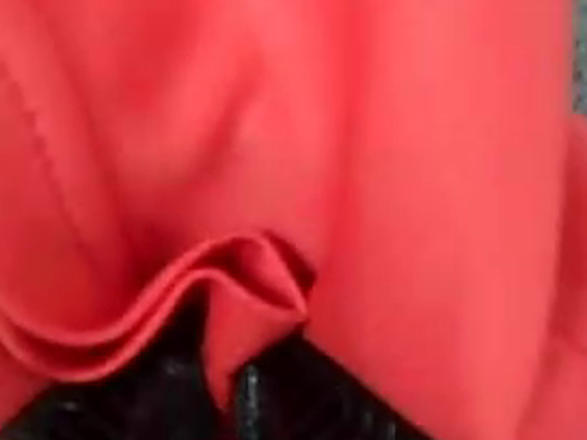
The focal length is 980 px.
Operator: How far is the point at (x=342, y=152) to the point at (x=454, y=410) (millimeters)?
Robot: ~33 mm.
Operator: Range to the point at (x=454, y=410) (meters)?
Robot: ~0.115 m.
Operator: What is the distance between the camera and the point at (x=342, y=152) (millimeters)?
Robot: ~116 mm.
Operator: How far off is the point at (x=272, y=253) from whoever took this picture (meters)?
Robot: ~0.117 m.
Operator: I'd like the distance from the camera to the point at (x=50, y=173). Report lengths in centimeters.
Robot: ~11.6 cm.
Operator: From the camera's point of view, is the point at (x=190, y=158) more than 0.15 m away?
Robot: No.
